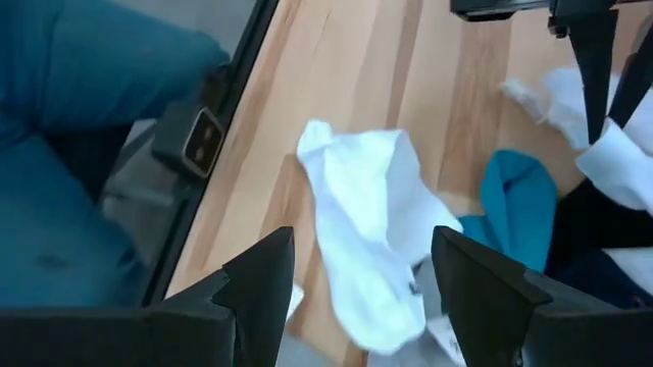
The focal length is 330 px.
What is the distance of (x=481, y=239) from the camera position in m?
0.243

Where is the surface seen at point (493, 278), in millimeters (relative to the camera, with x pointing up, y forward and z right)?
(-20, 71, 35)

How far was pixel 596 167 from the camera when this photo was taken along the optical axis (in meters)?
0.194

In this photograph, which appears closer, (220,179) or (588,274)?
(588,274)

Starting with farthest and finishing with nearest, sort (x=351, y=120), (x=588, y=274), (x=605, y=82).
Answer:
(x=351, y=120)
(x=588, y=274)
(x=605, y=82)

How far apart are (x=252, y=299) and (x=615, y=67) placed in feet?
1.317

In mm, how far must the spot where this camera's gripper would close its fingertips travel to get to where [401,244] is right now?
137

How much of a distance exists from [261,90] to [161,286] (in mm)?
184

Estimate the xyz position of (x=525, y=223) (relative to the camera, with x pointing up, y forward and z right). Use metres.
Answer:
(-0.029, 0.241, 0.143)

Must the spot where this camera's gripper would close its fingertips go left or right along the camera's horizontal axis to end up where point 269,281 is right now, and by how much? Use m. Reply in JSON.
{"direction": "left", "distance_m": 0.025}

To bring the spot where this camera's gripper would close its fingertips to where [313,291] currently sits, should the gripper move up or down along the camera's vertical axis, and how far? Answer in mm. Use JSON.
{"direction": "down", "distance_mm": 62}

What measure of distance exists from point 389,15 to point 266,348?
0.332m

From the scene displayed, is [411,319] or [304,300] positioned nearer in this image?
[411,319]

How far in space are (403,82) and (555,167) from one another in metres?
0.151

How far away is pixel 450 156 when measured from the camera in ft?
0.929

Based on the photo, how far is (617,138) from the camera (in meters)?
0.184

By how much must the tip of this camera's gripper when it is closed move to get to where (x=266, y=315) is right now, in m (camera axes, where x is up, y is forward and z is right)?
(-0.012, -0.033, -0.025)

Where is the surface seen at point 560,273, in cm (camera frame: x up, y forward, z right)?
(-6.0, 21.9, 15.4)

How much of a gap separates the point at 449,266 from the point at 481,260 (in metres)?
0.014

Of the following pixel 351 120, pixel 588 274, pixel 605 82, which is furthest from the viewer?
pixel 351 120

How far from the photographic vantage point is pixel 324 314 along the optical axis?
24.4 cm

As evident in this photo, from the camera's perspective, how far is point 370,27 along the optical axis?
323 mm

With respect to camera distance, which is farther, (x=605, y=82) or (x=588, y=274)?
(x=588, y=274)

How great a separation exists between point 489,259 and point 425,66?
0.885ft

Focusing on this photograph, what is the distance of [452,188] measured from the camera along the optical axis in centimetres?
27.5

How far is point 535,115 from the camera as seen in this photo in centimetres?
29.5

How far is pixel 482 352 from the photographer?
7.6cm
